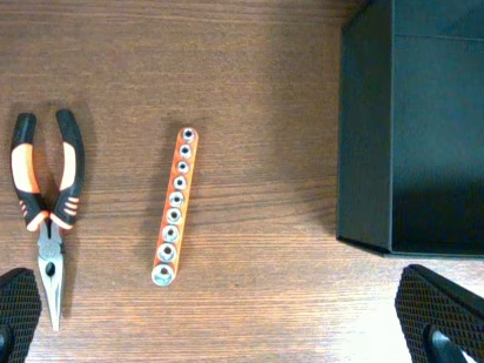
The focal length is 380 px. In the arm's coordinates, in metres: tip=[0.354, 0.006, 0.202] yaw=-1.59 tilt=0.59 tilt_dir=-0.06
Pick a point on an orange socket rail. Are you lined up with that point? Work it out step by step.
Orange socket rail: pixel (187, 146)
Going straight down, the gripper lands at: (210, 229)
Error right in the image ≈ -0.019 m
Error up in the image ≈ 0.064 m
Image right, in the arm's axes = (cos(yaw), sin(yaw)) = (cos(-1.59), sin(-1.59)) = (-0.019, -1.000)
Image up, in the arm's axes = (-sin(yaw), cos(yaw)) = (1.000, -0.019)
Move = error right · image right + error up · image up = -0.019 · (-0.019, -1.000) + 0.064 · (1.000, -0.019) = (0.064, 0.018) m
New position = tip + move = (0.354, 0.006) + (0.064, 0.018) = (0.418, 0.024) m
Length of the move = √(0.064² + 0.018²) = 0.066 m
Lined up (within 0.02 m)? 0.066 ≥ 0.02, so no
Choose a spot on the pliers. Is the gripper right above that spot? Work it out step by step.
Pliers: pixel (56, 221)
Going straight down, the gripper lands at: (210, 229)
Error right in the image ≈ -0.115 m
Error up in the image ≈ 0.005 m
Image right, in the arm's axes = (cos(yaw), sin(yaw)) = (cos(-1.59), sin(-1.59)) = (-0.019, -1.000)
Image up, in the arm's axes = (-sin(yaw), cos(yaw)) = (1.000, -0.019)
Move = error right · image right + error up · image up = -0.115 · (-0.019, -1.000) + 0.005 · (1.000, -0.019) = (0.007, 0.115) m
New position = tip + move = (0.354, 0.006) + (0.007, 0.115) = (0.361, 0.121) m
Length of the move = √(0.007² + 0.115²) = 0.115 m
Lined up (within 0.02 m)? 0.115 ≥ 0.02, so no
